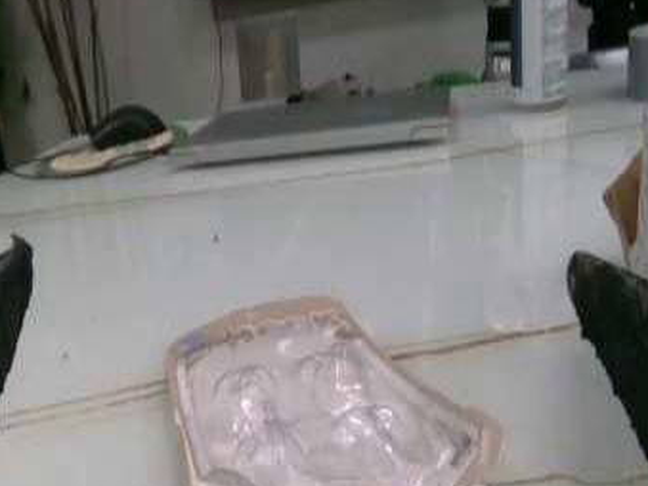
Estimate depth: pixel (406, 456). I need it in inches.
Approx. 10.2 in.

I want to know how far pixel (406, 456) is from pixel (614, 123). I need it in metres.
Approx. 0.447 m.

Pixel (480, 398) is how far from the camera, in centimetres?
Approx. 29.1 cm.

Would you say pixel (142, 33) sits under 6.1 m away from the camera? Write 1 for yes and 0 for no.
1

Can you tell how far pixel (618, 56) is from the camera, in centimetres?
Approx. 88.0 cm.

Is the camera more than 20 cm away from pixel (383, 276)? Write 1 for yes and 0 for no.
1

